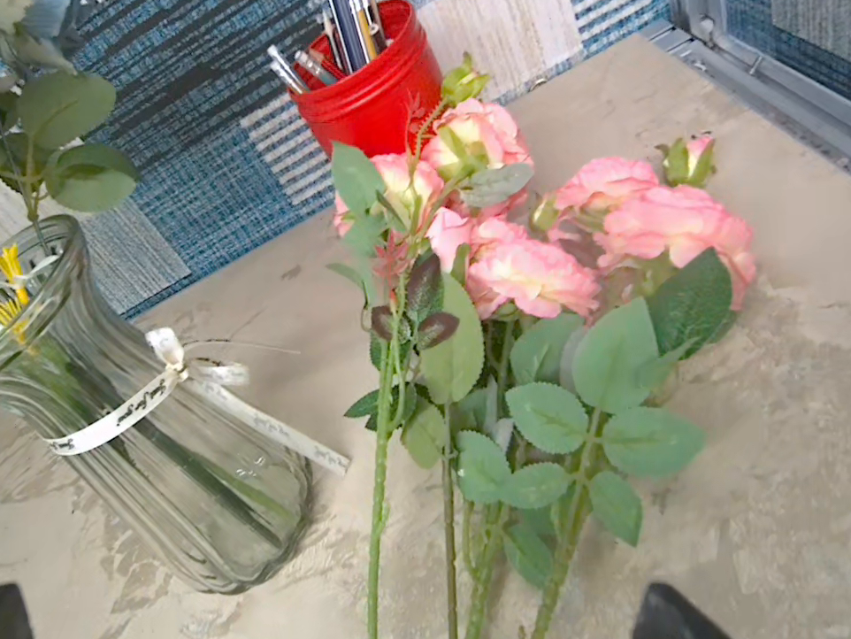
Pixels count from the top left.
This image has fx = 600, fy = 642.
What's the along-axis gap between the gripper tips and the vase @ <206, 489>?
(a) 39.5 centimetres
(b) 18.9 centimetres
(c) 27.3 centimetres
(b)
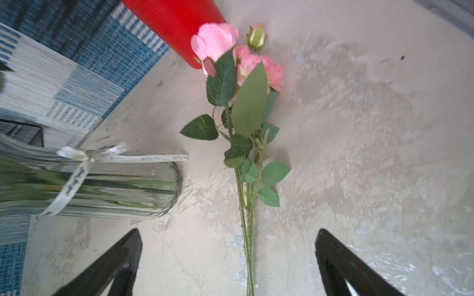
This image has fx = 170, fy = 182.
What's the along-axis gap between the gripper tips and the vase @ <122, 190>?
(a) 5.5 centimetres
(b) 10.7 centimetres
(b)
